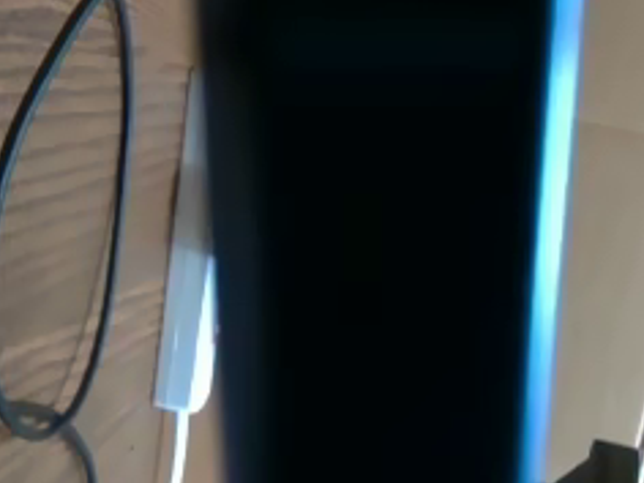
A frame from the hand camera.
measured depth of the surface at 525,375: 2 inches
depth to the surface at 140,462: 21 inches
distance camera to the surface at 135,176: 17 inches
the surface at 593,350 camera range: 36 inches
